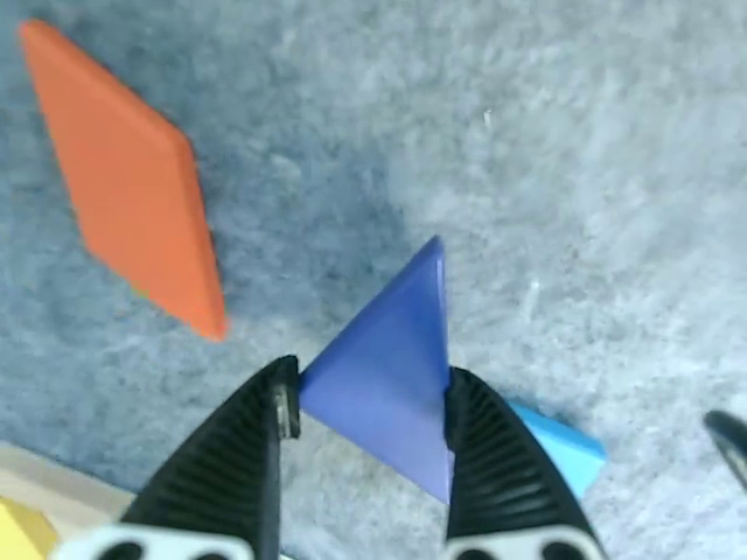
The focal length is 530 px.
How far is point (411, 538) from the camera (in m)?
0.165
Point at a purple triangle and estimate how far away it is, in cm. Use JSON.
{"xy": [390, 373], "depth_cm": 11.2}
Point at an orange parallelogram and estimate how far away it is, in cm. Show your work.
Pixel: (130, 176)
Endpoints: (71, 198), (194, 157)
Span in pixels = √((194 − 71)² + (198 − 157)²) = 130 px
Physical span ≈ 2.7 cm
Depth = focal length × physical span ÷ span in pixels = 530 × 2.7 ÷ 130 = 11.0 cm
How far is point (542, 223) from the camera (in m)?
0.123
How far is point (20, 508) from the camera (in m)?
0.156
